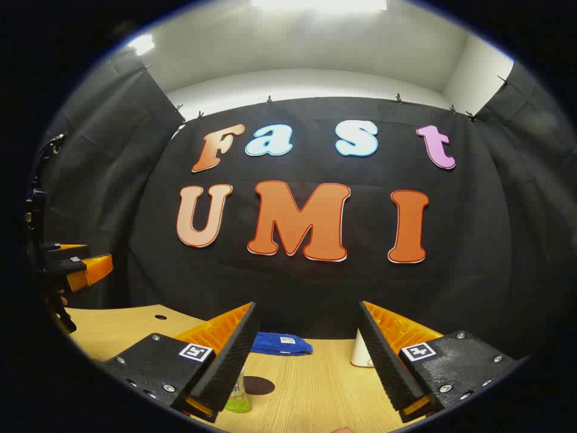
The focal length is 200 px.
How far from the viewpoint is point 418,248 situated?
601 mm

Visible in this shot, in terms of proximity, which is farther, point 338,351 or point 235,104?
point 235,104

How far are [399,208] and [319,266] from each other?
1.328ft

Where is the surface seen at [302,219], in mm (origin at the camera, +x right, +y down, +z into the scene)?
(54, 12, 739)

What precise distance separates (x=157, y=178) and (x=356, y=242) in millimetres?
1236

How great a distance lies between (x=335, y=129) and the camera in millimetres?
870

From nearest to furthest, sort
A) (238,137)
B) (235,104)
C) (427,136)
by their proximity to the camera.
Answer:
(427,136) < (238,137) < (235,104)

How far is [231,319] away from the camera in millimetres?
113

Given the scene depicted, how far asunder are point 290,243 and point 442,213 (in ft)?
2.13

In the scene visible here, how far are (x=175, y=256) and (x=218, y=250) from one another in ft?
0.84

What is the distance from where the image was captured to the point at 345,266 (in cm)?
65.9

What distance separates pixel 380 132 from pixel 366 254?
687mm

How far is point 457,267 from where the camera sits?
0.54 m

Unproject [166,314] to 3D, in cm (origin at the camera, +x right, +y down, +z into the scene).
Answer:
(-59.8, 51.2, 66.4)

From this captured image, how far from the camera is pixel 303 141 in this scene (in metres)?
0.88

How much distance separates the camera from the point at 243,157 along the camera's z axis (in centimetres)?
92.0

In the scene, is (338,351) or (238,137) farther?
(238,137)

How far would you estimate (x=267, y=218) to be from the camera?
77.1 centimetres

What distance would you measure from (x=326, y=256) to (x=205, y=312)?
0.60 metres

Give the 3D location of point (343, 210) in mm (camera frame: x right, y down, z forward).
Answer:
(210, -28, 716)

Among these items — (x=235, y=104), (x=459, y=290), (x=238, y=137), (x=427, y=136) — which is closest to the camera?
(x=459, y=290)

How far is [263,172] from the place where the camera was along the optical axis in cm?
85.8

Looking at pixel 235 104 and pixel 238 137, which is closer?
pixel 238 137
